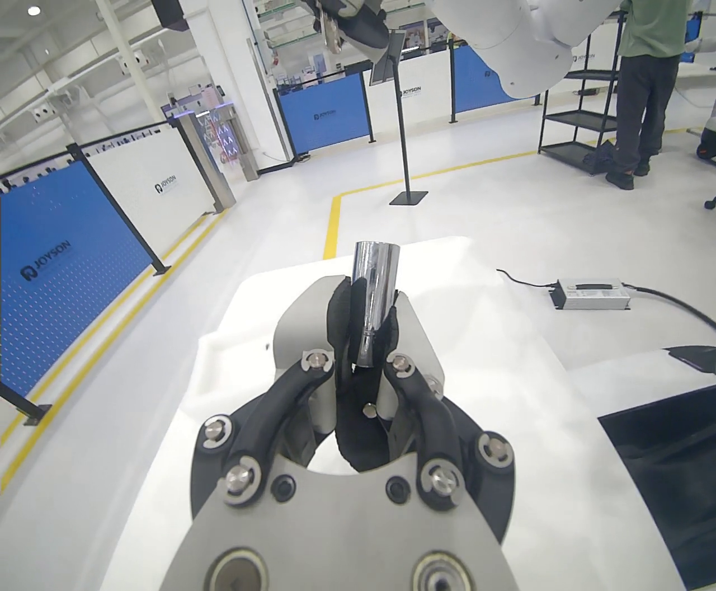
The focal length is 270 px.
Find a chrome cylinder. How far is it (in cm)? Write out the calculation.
Position in the image: (373, 259)
Edge pixels: (364, 366), (378, 242)
Size in the image = sqrt((378 - 364)^2 + (366 - 242)^2) = 125 px
Actual size: about 4.9 cm
Distance = focal length * actual size / size in the image = 270 * 4.9 / 125 = 10.6 cm
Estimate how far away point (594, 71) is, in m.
1.982
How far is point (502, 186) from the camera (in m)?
2.220
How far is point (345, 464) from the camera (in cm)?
32.3
